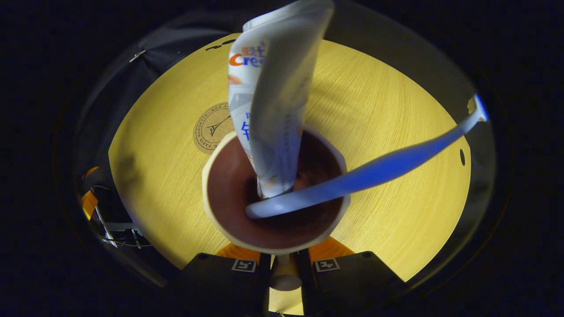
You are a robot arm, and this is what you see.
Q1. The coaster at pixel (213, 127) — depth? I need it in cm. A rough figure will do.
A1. 19 centimeters.

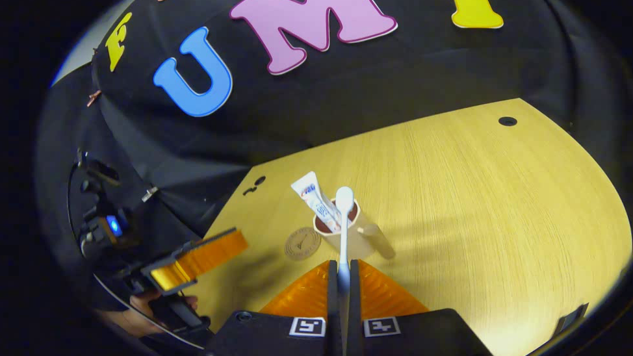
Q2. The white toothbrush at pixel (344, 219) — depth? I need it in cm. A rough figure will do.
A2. 16 centimeters.

